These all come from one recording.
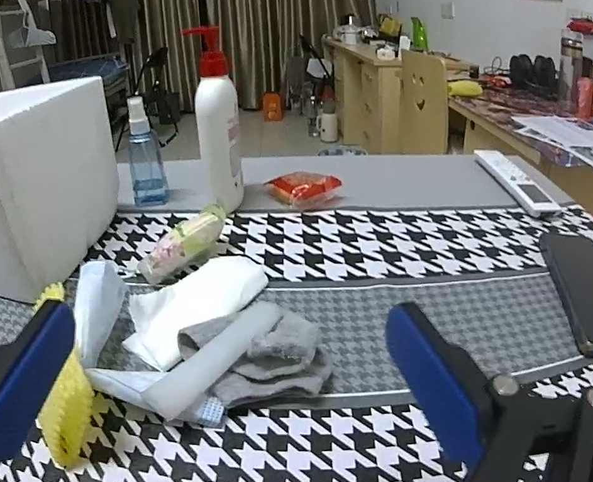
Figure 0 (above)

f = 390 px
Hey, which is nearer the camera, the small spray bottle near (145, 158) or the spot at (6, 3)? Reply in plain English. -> Weighing the small spray bottle near (145, 158) against the spot at (6, 3) for camera distance, the nearer is the small spray bottle near (145, 158).
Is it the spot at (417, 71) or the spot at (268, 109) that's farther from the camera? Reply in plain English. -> Depth comparison of the spot at (417, 71) and the spot at (268, 109): the farther is the spot at (268, 109).
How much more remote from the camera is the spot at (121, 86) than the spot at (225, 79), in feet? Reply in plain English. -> The difference in camera distance, the spot at (121, 86) minus the spot at (225, 79), is 9.3 feet.
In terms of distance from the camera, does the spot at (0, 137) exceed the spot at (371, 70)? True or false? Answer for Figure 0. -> False.
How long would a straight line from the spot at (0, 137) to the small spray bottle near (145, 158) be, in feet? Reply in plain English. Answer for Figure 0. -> The estimated distance from the small spray bottle near (145, 158) to the spot at (0, 137) is 0.7 feet.
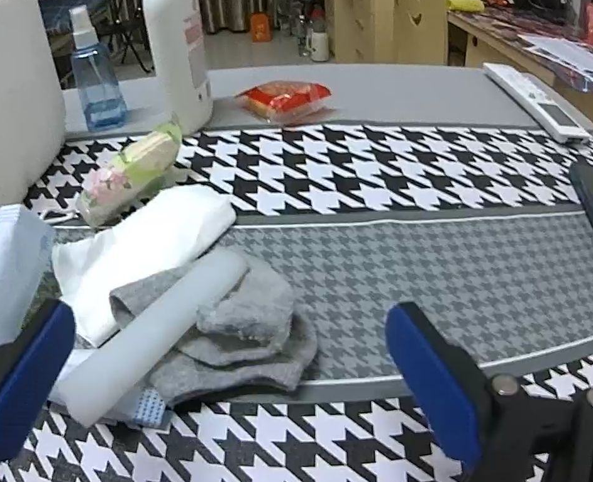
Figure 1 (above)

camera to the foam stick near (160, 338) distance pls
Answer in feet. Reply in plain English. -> From the viewpoint of this photo, the foam stick near (160, 338) is 0.5 feet away.
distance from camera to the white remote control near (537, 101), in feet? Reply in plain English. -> The depth of the white remote control near (537, 101) is 1.1 feet.
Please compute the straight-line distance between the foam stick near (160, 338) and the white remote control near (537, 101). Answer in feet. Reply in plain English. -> Going straight from the foam stick near (160, 338) to the white remote control near (537, 101) covers 1.4 feet.
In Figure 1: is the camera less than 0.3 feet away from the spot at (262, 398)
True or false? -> False.
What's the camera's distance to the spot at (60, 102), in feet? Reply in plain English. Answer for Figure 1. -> From where the picture was taken, the spot at (60, 102) is about 0.9 feet away.
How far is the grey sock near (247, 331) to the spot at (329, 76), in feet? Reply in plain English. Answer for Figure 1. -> Going straight from the grey sock near (247, 331) to the spot at (329, 76) covers 1.2 feet.
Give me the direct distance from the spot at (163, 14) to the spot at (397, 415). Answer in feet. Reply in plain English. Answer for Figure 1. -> The distance separating the spot at (163, 14) and the spot at (397, 415) is roughly 1.0 feet.
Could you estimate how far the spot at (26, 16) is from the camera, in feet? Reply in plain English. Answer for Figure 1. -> The spot at (26, 16) sits 0.7 feet from the camera.
